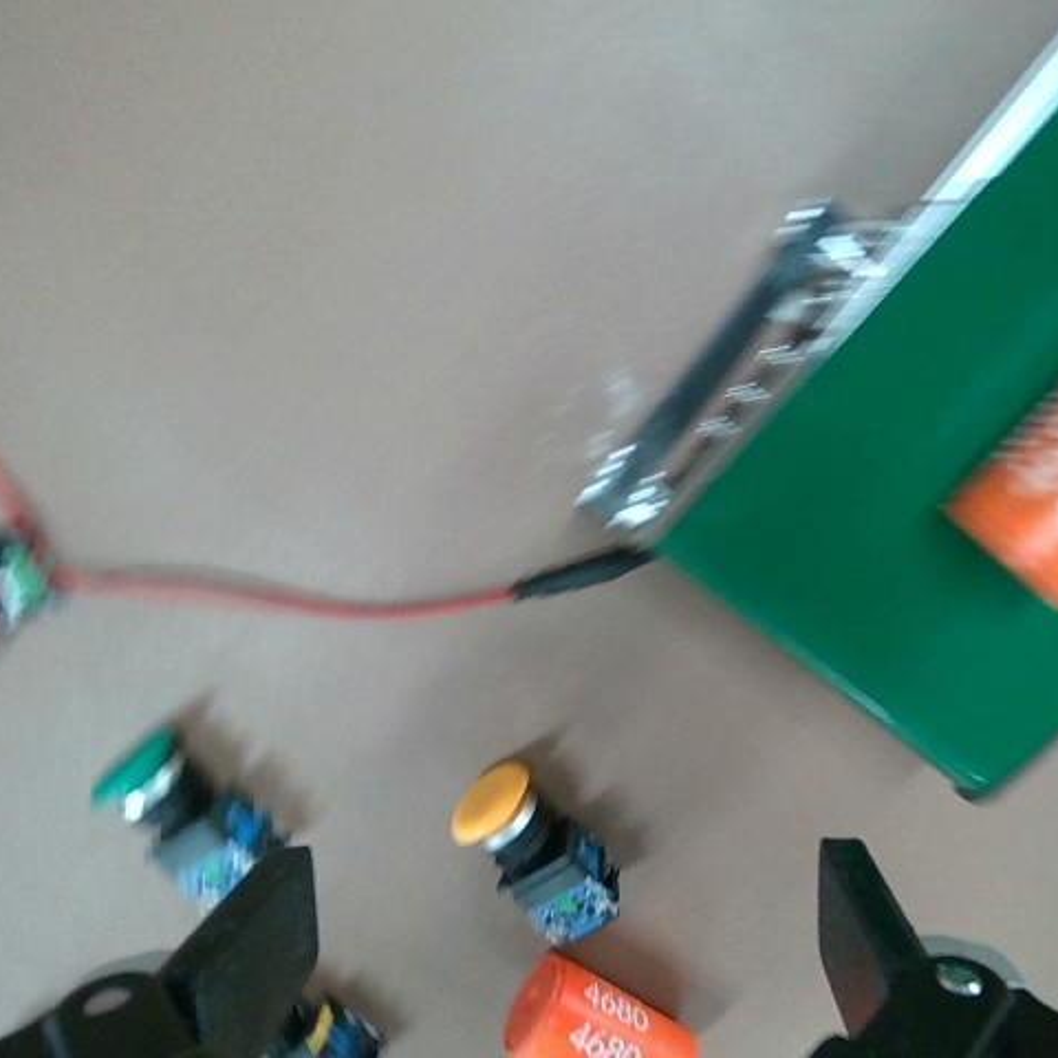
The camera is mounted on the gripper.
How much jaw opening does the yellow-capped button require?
4.3 centimeters
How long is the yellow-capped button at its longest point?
8.3 centimeters
